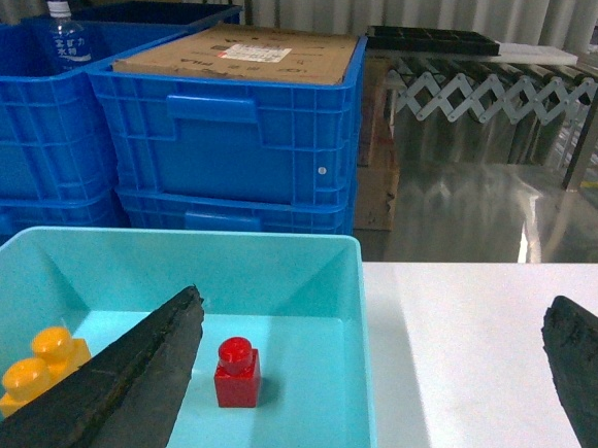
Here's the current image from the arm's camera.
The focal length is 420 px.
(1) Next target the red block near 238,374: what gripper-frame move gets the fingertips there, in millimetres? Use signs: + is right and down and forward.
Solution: [-89, +209, +142]
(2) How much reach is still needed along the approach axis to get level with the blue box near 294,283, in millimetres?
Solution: 246
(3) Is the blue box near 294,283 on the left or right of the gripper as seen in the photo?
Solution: left
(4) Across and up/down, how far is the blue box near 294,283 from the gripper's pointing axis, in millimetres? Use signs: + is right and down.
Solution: [-55, +203]
